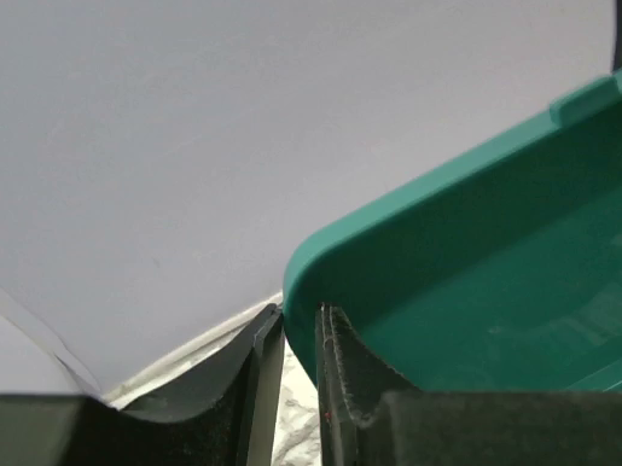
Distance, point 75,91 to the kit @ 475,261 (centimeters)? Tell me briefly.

Going straight from point 75,91 to the kit @ 475,261 covers 46.3 centimeters.

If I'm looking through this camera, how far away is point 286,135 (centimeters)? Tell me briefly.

The camera is separated from point 286,135 by 56.9 centimeters.

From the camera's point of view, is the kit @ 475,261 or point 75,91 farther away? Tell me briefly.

In this photo, of point 75,91 and the kit @ 475,261, the more distant one is point 75,91.

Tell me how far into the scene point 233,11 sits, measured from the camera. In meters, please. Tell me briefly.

The range from the camera to point 233,11 is 0.501 meters.

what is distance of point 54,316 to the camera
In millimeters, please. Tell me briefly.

The distance from the camera to point 54,316 is 596 millimeters.

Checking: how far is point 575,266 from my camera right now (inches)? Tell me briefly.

The range from the camera to point 575,266 is 7.8 inches.

